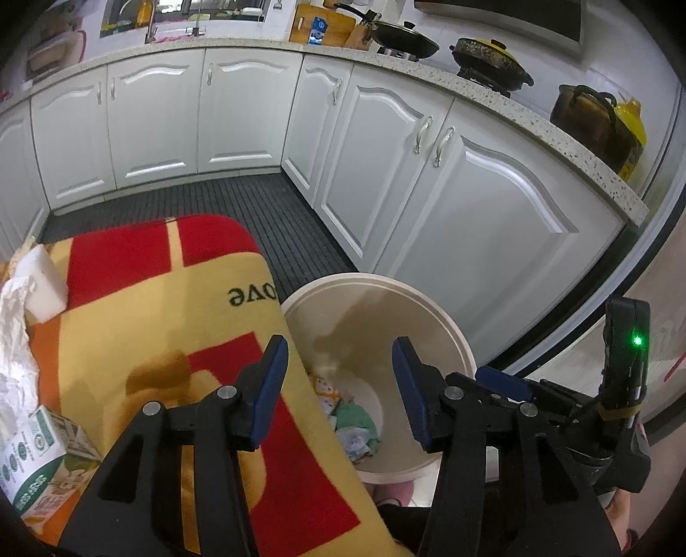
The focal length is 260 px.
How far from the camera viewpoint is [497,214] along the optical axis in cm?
45.2

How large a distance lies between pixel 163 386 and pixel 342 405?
35.6 cm

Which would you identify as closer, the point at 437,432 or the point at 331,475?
the point at 437,432

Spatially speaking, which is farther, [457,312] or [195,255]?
[457,312]

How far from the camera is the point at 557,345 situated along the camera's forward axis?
0.292 m

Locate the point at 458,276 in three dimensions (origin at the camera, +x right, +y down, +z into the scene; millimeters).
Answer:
(281, -8, 578)

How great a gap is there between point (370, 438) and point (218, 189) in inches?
48.68

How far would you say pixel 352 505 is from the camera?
120mm

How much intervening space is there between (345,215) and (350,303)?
24.67 inches

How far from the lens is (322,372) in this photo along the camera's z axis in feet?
1.543

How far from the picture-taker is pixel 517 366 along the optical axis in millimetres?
395

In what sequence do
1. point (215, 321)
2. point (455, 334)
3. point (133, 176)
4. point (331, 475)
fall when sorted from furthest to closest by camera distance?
point (133, 176), point (455, 334), point (215, 321), point (331, 475)

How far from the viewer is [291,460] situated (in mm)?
133

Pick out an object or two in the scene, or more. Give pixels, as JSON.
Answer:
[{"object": "carton", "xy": [31, 462]}]

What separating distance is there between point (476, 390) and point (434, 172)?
0.544 meters

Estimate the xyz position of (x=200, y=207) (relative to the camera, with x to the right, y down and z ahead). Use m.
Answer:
(-0.625, -0.327, 1.044)

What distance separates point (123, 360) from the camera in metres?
0.137

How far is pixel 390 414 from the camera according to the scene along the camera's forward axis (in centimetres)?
45.0
